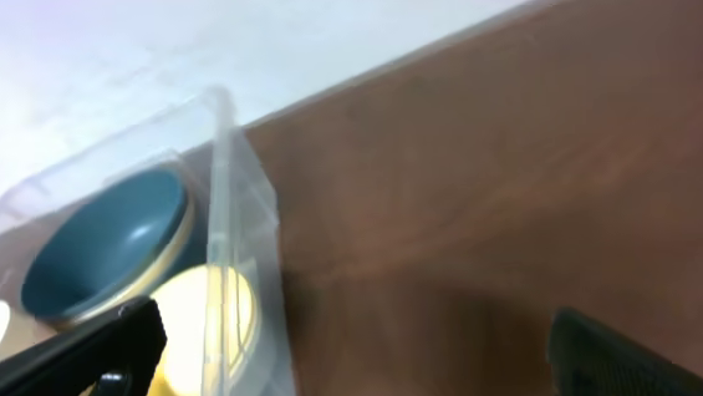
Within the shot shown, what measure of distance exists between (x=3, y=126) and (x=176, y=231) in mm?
437

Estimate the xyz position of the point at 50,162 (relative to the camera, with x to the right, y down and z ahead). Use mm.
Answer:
(-466, -55, 616)

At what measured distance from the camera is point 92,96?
55.1 cm

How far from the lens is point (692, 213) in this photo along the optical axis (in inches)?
11.02

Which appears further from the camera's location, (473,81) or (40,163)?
(40,163)

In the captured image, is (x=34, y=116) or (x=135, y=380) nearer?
(x=135, y=380)

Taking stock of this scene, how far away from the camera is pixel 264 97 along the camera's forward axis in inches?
22.98

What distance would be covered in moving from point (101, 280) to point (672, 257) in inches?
18.85

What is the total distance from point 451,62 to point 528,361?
1.322 feet

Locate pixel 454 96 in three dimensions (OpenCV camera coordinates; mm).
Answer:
(125, -123, 486)

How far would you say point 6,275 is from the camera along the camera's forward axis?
363 millimetres

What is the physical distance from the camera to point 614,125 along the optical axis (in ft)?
1.18

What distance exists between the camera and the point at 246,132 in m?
0.62

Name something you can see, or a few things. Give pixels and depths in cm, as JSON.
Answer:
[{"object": "blue bowl", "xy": [103, 239], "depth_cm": 41.6}]

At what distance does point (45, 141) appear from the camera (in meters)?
0.59

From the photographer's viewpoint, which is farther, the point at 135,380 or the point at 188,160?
the point at 188,160

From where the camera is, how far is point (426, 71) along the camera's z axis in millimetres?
551

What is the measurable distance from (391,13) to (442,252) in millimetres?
343
